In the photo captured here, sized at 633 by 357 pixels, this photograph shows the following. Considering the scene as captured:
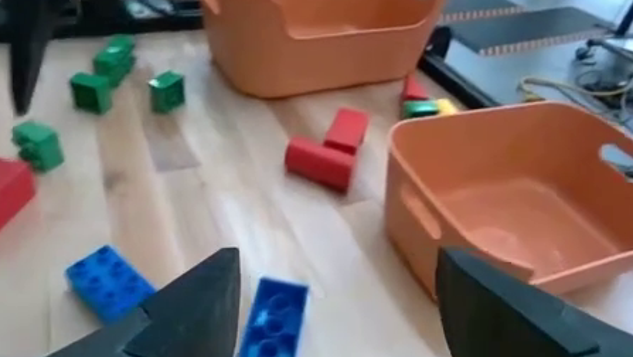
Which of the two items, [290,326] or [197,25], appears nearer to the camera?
[290,326]

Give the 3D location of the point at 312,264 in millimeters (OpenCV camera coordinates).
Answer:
(-3, 63, 337)

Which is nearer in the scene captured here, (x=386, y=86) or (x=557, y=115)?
(x=557, y=115)

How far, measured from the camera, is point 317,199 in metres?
0.39

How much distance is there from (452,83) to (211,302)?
0.54 metres

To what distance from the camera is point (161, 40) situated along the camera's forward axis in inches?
23.23

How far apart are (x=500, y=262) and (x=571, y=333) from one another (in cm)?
20.0

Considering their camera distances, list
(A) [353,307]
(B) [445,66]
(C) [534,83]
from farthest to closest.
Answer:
(C) [534,83] > (B) [445,66] > (A) [353,307]

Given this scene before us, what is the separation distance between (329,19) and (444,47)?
16.6 centimetres

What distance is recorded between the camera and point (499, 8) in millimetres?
3723

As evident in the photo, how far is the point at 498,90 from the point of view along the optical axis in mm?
2615

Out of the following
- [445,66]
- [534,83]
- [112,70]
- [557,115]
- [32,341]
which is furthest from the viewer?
[534,83]

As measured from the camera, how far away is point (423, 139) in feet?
1.20

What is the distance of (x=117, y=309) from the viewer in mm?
264

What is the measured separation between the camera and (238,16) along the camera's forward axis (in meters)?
0.44

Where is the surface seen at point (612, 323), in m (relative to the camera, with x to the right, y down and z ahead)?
(0.210, 0.103, 0.333)

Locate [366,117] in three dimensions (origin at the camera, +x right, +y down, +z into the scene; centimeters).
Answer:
(4.7, -5.7, 44.6)

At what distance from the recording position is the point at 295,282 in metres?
0.32

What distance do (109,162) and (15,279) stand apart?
0.435 feet

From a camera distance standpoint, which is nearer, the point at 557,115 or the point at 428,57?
the point at 557,115

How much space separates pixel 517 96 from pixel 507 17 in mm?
1332

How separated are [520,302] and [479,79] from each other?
281.5cm

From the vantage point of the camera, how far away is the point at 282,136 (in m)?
0.46
